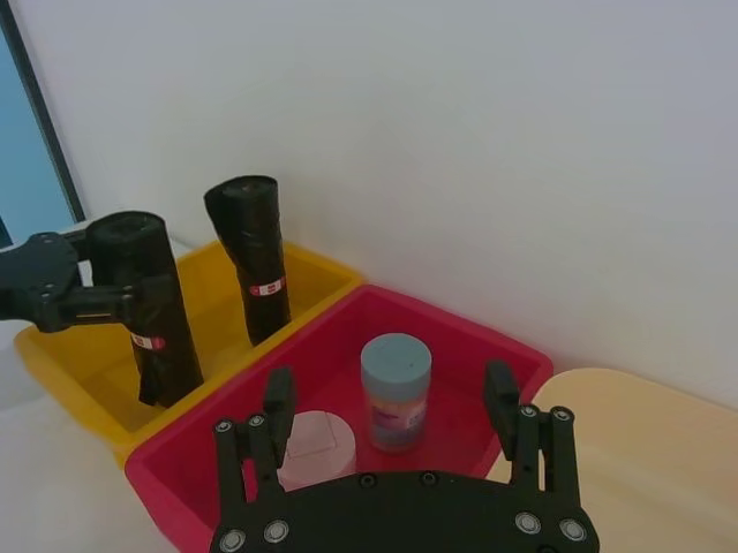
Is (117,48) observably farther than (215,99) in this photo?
Yes

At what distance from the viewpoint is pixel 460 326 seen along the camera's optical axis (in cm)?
36.4

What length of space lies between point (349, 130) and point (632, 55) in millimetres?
205

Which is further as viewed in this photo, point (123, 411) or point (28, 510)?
point (123, 411)

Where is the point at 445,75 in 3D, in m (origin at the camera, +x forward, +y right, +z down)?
(0.301, 0.053, -0.135)

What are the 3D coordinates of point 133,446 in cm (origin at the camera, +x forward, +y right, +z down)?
(26.8, -13.9, 10.1)

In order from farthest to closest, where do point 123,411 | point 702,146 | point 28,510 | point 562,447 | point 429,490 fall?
point 123,411, point 28,510, point 702,146, point 562,447, point 429,490

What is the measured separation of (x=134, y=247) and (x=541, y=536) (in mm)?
264

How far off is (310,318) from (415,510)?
0.904ft

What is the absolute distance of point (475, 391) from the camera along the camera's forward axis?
374mm

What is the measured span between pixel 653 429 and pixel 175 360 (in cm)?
34.4

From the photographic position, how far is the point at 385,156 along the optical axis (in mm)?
362

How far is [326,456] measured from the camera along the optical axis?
9.53 inches

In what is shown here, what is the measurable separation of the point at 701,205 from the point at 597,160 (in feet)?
0.19

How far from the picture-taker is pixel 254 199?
348mm

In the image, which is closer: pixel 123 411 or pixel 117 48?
pixel 123 411

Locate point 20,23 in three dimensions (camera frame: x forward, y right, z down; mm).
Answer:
(642, -491, -361)

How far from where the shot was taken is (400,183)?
36.5 cm

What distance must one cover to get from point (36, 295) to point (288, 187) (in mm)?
248

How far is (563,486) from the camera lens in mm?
125

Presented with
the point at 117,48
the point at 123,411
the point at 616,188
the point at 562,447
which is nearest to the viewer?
the point at 562,447

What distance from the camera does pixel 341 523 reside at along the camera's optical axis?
0.335 ft

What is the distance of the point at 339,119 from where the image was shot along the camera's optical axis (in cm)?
37.2
